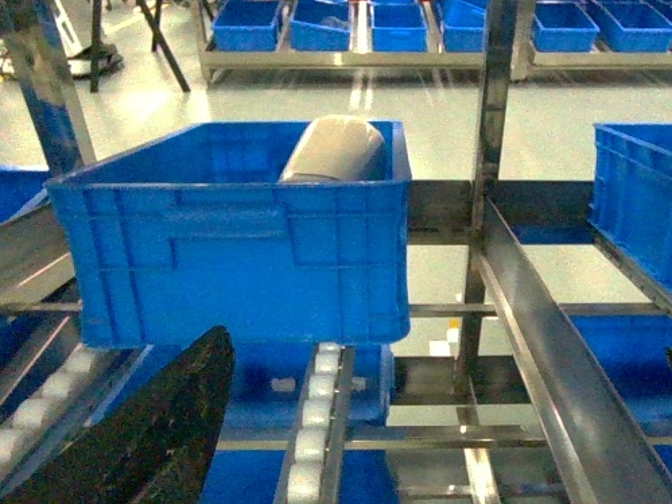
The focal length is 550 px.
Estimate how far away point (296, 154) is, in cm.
78.7
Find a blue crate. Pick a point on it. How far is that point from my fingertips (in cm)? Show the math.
Where the fingertips would meet: at (461, 349), depth ≈ 10.0 cm
Blue crate: at (241, 237), depth ≈ 47.9 cm
Forward = object depth - fingertip depth = 47.9 - 10.0 = 37.9 cm
Right of the fingertips ≈ -15.9 cm
Down from the fingertips ≈ -1.2 cm
Distance = √(forward² + right² + down²) = √(37.9² + (-15.9)² + (-1.2)²) = 41.1 cm
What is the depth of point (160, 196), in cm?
46.2
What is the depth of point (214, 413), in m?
0.091
